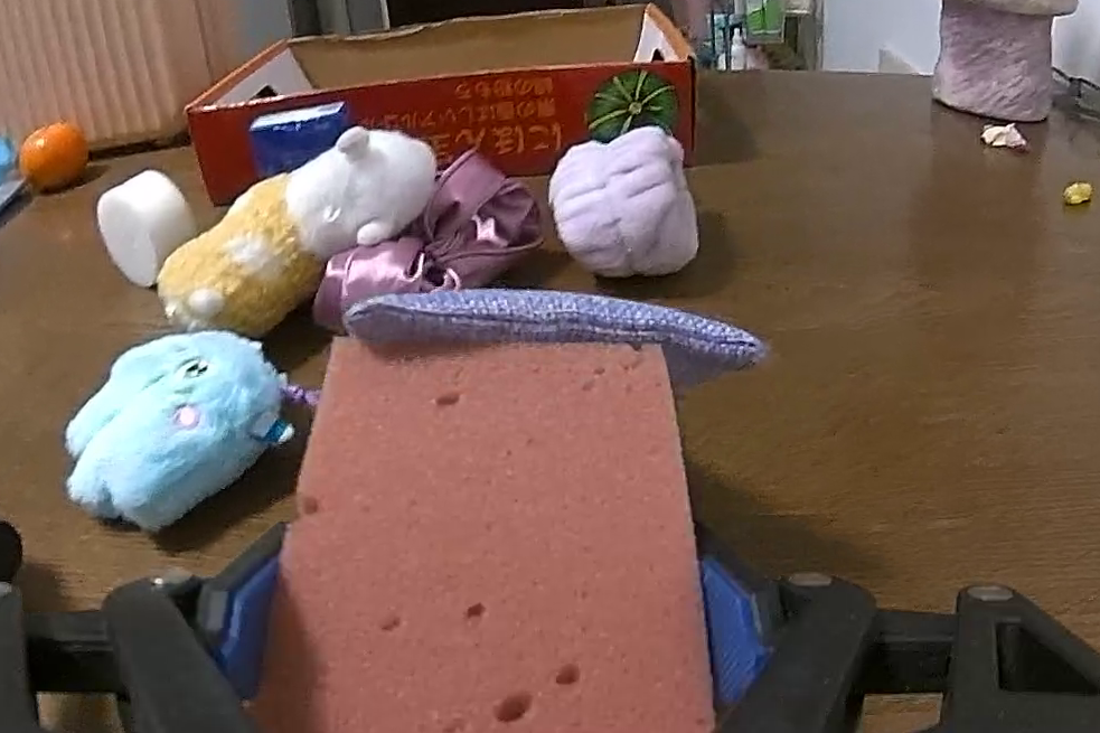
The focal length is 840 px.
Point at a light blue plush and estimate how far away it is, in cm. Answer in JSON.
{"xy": [181, 416], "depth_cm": 26.9}
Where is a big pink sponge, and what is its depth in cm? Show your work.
Pixel: (491, 579)
Edges: (281, 562), (696, 562)
Apparent size = 696 − 281 = 415 px
True size ≈ 6.1 cm
Depth = focal length × true size ÷ apparent size = 840 × 6.1 ÷ 415 = 12.3 cm
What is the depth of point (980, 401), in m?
0.28
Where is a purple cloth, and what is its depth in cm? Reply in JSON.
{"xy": [479, 219], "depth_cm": 38.9}
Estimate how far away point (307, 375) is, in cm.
34.8
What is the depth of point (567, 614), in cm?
11.0
